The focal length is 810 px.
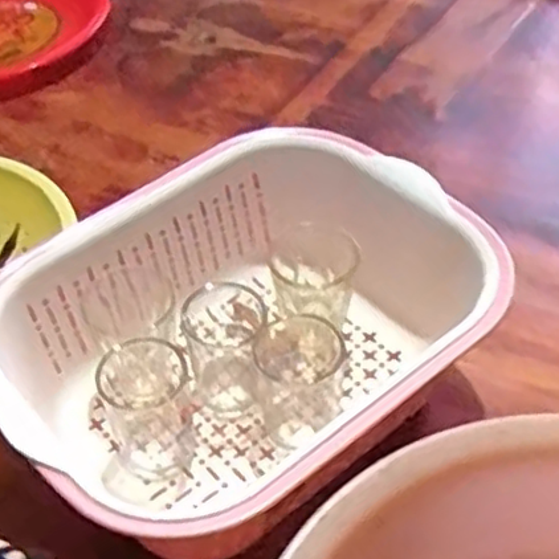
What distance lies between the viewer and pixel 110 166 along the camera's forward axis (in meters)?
0.748

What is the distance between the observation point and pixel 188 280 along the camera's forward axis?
0.599 metres

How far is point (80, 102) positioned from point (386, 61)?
31.2cm

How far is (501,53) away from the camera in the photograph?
0.861 meters

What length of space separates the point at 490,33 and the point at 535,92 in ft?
0.359

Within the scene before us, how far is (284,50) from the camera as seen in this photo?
875 millimetres

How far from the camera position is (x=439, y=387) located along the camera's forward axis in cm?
54.4

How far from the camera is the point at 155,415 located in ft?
1.752

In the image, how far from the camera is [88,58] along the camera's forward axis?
0.890 m

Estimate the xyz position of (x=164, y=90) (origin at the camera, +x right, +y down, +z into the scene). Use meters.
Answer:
(-0.120, -0.193, 0.844)

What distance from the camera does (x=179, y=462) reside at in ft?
1.690

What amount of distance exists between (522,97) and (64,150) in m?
0.444

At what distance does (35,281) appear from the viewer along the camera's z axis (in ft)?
1.679

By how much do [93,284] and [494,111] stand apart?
452 millimetres

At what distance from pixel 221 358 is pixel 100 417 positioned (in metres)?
0.094

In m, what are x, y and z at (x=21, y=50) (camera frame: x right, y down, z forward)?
(-0.286, -0.251, 0.898)

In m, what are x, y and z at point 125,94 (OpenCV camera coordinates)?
(-0.156, -0.185, 0.820)
